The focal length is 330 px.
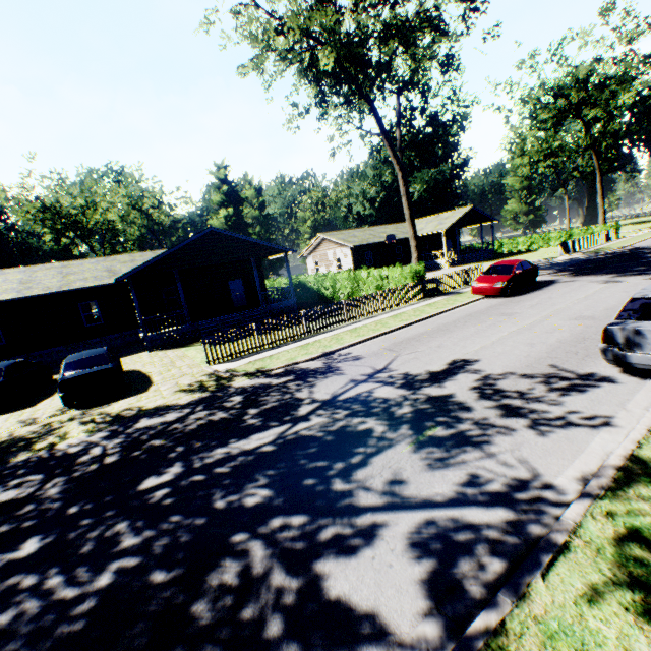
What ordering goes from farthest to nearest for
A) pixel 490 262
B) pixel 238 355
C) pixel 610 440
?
pixel 490 262, pixel 238 355, pixel 610 440

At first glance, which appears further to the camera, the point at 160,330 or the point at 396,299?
the point at 160,330

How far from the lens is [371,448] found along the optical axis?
6.07 m

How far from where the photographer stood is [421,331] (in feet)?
44.3

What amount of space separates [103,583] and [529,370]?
9112 mm

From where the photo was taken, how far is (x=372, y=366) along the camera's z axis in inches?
407

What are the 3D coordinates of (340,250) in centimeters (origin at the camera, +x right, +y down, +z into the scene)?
(175, -886, 3856)

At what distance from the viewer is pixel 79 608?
3.91 meters

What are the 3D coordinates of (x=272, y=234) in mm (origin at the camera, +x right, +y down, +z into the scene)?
(-11515, -19631, 70188)

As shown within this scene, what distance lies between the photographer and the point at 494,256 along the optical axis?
41.2 meters

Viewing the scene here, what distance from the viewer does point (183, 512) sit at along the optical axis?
524cm

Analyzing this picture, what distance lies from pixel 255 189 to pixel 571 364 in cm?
7110

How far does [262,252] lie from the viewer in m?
22.5

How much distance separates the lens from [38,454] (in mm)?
8227

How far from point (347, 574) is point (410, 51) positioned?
2674cm

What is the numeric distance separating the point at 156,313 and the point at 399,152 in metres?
20.4

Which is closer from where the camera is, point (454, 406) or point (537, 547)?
point (537, 547)

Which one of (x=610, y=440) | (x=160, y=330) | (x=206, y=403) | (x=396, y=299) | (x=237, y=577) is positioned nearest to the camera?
(x=237, y=577)

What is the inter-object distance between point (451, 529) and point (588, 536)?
1.43 m

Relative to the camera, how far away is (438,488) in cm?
480

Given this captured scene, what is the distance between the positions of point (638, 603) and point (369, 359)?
838cm

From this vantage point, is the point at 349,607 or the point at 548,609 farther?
the point at 349,607

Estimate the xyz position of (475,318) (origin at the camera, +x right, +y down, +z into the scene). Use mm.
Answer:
(6392, -282, 13867)
